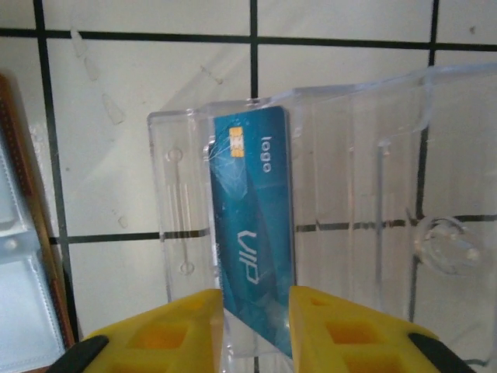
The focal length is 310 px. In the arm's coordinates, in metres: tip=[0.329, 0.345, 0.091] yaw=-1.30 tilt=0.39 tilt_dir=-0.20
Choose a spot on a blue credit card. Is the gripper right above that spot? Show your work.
Blue credit card: pixel (249, 158)
Where the gripper would land: (242, 271)
Gap right in the image: about 0.003 m
Gap up in the image: about 0.043 m
Image right, in the arm's axes = (cos(yaw), sin(yaw)) = (cos(-1.30), sin(-1.30)) = (0.267, -0.964)
Image up, in the arm's axes = (-sin(yaw), cos(yaw)) = (0.964, 0.267)
Move = gap right * image right + gap up * image up = 0.003 * (0.267, -0.964) + 0.043 * (0.964, 0.267) = (0.042, 0.009) m
New position = tip + move = (0.329, 0.345) + (0.042, 0.009) = (0.371, 0.354) m
Length of the move = sqrt(0.042^2 + 0.009^2) = 0.043 m
Lined up (within 0.02 m)? 0.043 >= 0.02, so no
